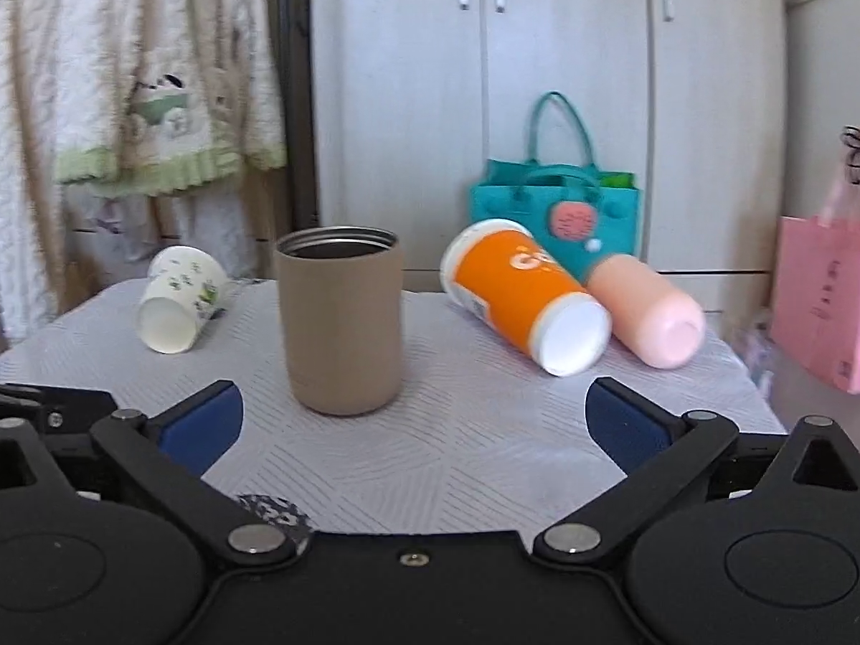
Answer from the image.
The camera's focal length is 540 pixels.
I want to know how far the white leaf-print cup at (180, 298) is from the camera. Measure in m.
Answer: 0.380 metres.
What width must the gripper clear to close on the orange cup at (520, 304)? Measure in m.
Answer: 0.068 metres.
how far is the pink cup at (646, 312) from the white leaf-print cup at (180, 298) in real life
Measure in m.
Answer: 0.342 metres.
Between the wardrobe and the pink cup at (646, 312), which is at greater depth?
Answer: The wardrobe.
